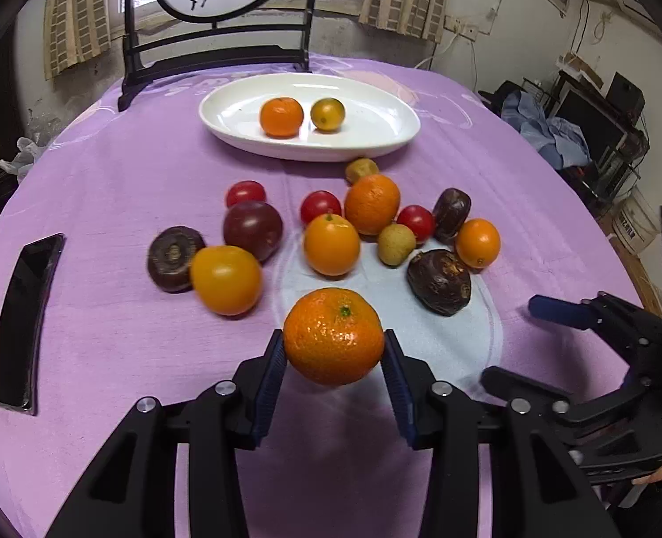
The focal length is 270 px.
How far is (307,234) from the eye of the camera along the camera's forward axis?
15.8cm

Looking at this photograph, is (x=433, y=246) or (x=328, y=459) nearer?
(x=328, y=459)

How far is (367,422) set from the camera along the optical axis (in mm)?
124

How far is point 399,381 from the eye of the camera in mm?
84

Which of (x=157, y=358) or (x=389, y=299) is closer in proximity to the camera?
(x=157, y=358)

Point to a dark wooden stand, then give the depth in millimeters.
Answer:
(218, 62), 367 millimeters

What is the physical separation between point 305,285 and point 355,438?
3.75 inches

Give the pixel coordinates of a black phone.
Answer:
(24,316)

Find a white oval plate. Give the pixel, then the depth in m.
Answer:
(380, 112), 0.324 m

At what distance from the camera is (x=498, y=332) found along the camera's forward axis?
0.17m

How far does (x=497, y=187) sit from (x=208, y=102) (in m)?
0.36

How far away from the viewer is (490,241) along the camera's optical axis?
175 mm

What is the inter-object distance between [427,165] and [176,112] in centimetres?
33.7

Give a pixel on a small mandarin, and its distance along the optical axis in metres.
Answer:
(280,116), 0.230 metres

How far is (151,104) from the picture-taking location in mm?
304

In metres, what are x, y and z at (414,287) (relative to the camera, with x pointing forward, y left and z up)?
(0.168, -0.053, -0.012)

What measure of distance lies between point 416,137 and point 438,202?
0.572ft

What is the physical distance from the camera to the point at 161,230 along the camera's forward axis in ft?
0.58

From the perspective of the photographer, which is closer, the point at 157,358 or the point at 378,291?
the point at 157,358

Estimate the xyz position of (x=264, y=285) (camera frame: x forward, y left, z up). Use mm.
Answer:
(164, 41, -10)

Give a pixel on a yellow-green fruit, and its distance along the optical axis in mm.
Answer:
(327, 113), 249 mm

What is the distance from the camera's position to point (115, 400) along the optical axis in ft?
0.34
